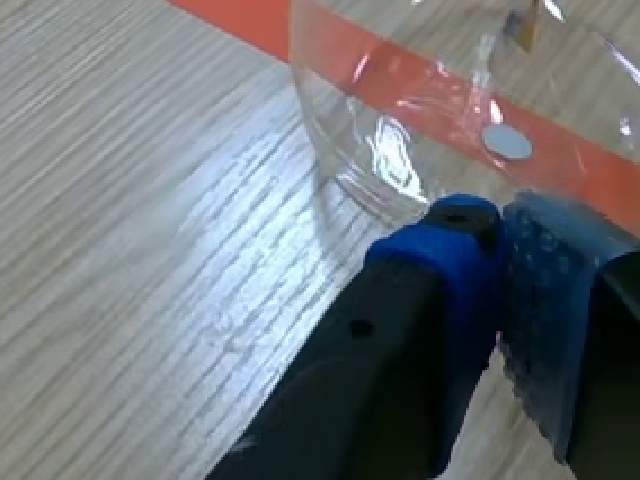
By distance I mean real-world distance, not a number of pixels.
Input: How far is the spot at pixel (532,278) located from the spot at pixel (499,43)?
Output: About 106 mm apart.
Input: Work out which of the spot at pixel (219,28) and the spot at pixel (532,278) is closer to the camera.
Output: The spot at pixel (532,278) sits closer.
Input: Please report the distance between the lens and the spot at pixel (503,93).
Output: It's roughly 214 mm from the lens.
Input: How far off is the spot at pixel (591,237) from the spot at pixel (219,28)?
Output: Just about 134 mm.
